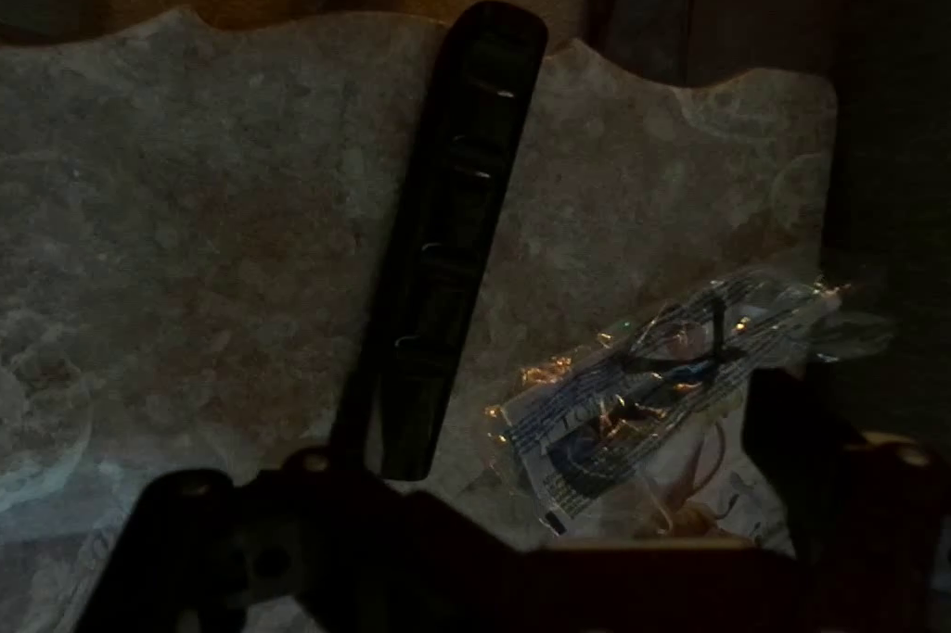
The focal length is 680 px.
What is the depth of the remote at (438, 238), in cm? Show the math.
Physical span ≈ 4.7 cm
Endpoints: (393, 226), (489, 252)
Span in pixels = √((489 − 393)² + (252 − 226)²) = 99 px
Depth = focal length × physical span ÷ span in pixels = 680 × 4.7 ÷ 99 = 32.3 cm
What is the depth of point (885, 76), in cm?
37.7
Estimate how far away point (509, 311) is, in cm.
35.9
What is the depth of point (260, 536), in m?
0.110
